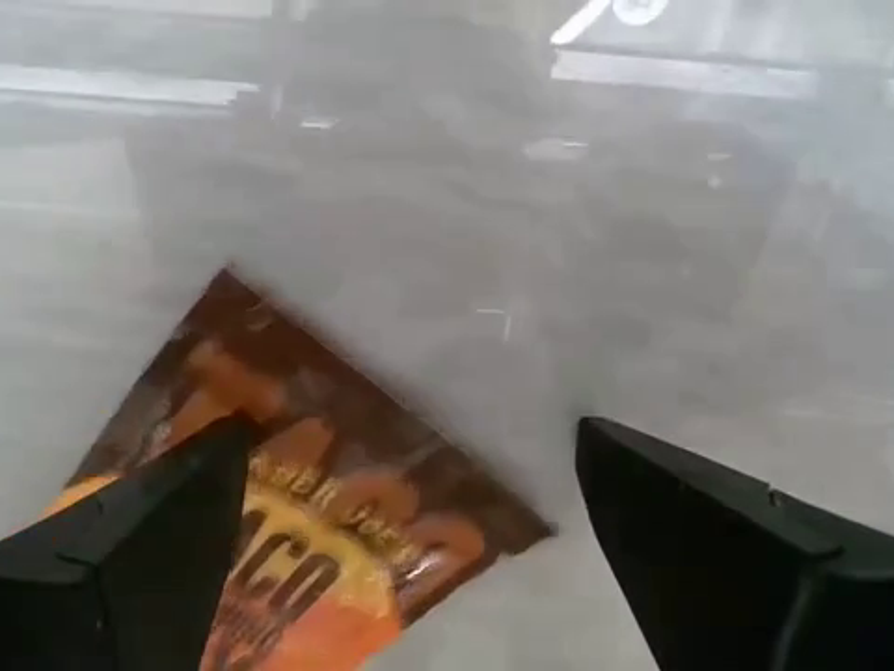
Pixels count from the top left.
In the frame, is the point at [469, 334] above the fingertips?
yes

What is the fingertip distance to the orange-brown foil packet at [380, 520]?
27 millimeters

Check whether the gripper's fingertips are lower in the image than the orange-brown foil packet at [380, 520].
no

